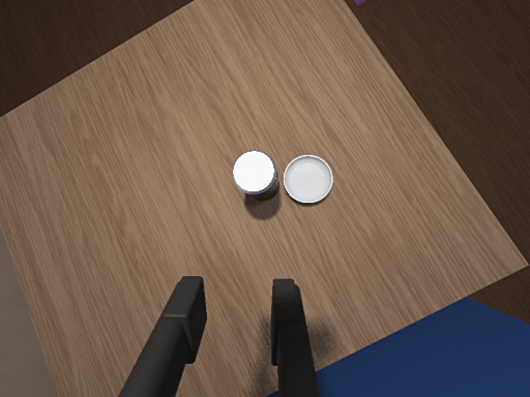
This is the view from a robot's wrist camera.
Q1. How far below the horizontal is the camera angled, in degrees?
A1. 82

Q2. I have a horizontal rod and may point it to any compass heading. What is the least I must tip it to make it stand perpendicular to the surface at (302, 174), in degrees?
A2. 90

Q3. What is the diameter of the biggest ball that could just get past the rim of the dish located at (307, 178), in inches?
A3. 3.4

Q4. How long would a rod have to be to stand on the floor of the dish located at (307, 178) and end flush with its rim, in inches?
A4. 0.6

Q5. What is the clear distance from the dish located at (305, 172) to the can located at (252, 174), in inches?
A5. 0.3

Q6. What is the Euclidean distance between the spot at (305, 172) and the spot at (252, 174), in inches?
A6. 5.8

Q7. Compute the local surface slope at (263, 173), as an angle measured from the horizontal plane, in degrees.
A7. 0

